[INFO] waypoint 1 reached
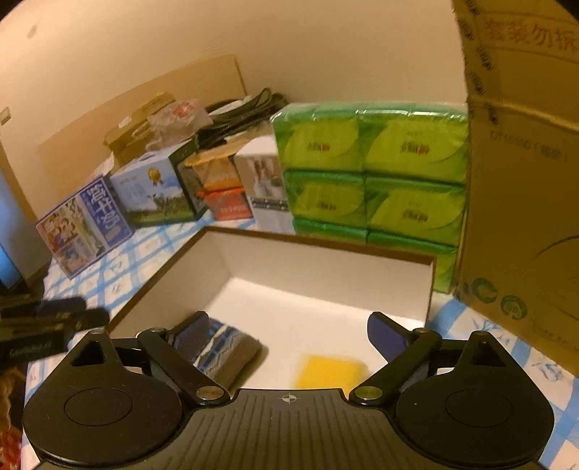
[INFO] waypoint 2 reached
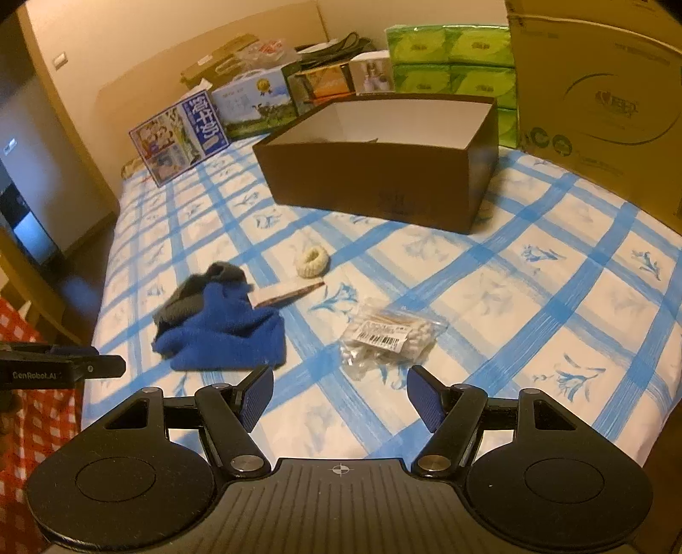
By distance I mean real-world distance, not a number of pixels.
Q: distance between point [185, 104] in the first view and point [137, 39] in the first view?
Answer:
Close to 0.679 meters.
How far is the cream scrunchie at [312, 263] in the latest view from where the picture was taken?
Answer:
0.381 meters or so.
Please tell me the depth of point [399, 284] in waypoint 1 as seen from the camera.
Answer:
Roughly 0.293 meters.
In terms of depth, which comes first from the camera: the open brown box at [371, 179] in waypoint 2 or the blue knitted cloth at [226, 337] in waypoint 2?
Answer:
It's the blue knitted cloth.
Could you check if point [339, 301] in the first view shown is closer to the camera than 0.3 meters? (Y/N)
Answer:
N
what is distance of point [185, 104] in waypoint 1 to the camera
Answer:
It's roughly 1.060 meters from the lens.
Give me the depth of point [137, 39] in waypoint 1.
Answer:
It's 1.029 meters away.
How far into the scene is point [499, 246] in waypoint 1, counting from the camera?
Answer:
The camera is 0.231 meters from point [499, 246] in waypoint 1.
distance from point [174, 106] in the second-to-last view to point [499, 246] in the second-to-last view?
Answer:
I get 1.349 meters.
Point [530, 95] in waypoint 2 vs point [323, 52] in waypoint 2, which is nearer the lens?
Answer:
Going with point [530, 95] in waypoint 2.
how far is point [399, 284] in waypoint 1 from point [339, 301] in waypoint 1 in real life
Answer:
~0.103 meters
